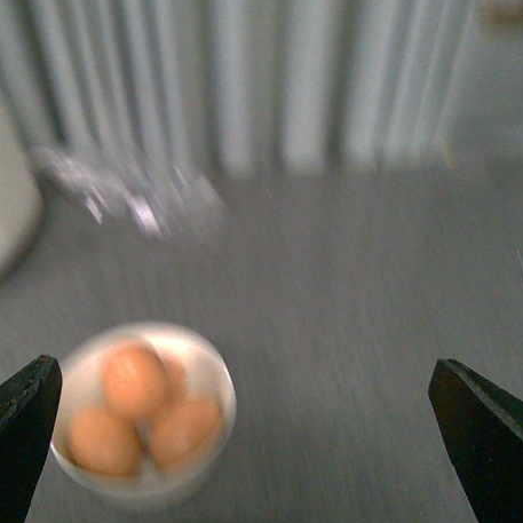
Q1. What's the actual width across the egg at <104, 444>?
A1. approx. 4.4cm

